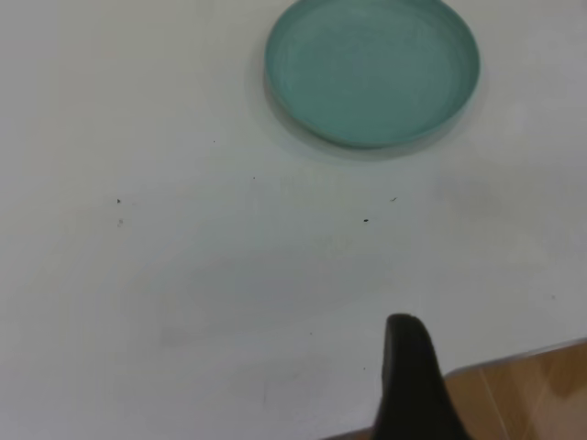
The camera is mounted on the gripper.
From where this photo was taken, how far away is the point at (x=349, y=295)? 44.2cm
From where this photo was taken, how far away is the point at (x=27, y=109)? 53.1cm
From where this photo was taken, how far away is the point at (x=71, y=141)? 51.4cm
